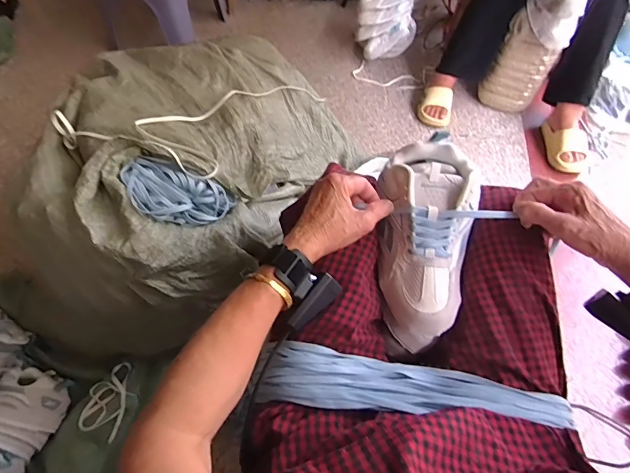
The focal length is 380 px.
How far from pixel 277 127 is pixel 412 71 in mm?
794

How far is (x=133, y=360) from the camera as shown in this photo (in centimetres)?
76.4

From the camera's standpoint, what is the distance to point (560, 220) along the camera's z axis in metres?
0.393

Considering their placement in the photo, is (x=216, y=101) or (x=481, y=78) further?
(x=481, y=78)

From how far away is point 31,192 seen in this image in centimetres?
58.1

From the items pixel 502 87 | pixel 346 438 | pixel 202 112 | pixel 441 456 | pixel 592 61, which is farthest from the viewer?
pixel 502 87

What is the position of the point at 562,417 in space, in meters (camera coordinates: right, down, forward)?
(0.263, 0.192, 0.400)

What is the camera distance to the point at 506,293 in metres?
0.433

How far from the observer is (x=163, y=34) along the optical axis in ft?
4.353

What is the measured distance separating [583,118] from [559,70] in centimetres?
21.8

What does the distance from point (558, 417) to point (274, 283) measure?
13.06 inches

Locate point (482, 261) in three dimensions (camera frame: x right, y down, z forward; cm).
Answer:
(20.1, 3.0, 45.3)

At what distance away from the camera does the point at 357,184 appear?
1.421ft

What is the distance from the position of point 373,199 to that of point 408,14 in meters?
1.122

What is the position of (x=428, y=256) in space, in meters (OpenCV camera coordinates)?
(0.131, 0.023, 0.436)

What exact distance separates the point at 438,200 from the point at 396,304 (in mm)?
132

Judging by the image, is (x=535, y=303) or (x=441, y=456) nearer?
(x=441, y=456)

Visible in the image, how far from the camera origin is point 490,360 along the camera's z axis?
417mm

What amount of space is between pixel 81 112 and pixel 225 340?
0.602 metres

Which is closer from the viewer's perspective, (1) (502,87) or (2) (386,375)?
(2) (386,375)

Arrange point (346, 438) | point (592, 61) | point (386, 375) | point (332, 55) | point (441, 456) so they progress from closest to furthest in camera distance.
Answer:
point (441, 456) < point (346, 438) < point (386, 375) < point (592, 61) < point (332, 55)

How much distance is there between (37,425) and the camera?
2.163ft

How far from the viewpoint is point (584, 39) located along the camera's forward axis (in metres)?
1.053
